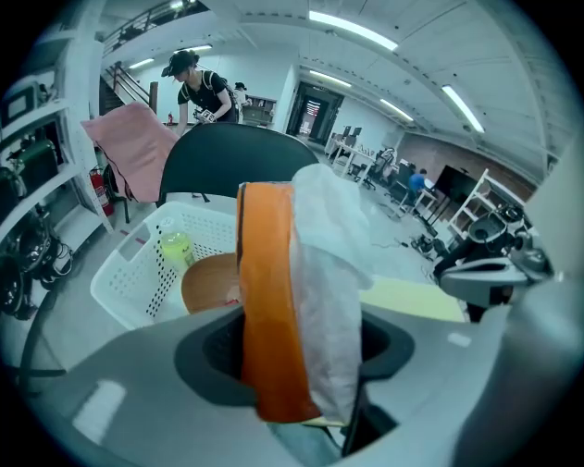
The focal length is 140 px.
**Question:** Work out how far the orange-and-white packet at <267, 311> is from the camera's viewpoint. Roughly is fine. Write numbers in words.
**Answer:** Three inches

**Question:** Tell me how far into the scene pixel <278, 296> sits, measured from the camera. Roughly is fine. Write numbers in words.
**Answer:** Three inches

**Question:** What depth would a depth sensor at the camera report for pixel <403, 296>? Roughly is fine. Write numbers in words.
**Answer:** Nineteen inches

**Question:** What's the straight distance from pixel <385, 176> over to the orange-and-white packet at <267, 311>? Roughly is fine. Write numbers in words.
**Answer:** One hundred sixty-one inches

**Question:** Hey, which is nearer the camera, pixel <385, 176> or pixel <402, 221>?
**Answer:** Pixel <402, 221>

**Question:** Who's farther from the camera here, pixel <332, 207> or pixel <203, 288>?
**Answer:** Pixel <203, 288>

